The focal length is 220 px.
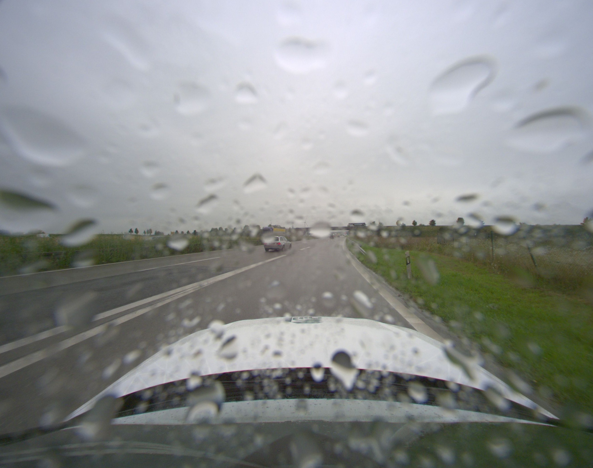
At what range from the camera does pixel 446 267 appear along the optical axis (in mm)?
11215

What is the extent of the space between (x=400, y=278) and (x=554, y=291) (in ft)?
13.1

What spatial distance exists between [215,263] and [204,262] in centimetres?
86

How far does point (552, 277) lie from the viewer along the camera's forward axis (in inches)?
267

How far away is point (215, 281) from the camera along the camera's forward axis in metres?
7.08

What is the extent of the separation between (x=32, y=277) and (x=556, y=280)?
55.8ft

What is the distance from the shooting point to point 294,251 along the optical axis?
1978cm

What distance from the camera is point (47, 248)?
1021 cm

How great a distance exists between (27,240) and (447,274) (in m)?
18.2

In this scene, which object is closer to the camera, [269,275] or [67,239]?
[269,275]

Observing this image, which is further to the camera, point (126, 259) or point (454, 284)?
point (126, 259)

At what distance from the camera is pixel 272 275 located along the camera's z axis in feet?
26.9

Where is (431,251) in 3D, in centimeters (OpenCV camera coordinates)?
(1149, 168, 1949)

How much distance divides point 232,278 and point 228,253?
441 inches

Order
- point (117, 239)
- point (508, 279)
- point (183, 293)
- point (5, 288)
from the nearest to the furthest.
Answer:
point (183, 293) < point (5, 288) < point (508, 279) < point (117, 239)

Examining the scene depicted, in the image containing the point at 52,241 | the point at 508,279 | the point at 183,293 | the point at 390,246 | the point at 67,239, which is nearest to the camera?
the point at 183,293

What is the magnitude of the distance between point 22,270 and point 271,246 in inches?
506

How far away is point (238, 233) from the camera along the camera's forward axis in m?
30.8

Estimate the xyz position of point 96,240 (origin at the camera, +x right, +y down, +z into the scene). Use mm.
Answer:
(-11407, 404, 12427)

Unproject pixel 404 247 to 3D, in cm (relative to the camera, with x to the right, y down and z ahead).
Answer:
(1194, 164, 2540)

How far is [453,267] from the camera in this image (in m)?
11.4

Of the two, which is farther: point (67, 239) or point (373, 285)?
point (67, 239)

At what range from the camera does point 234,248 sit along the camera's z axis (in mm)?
24539
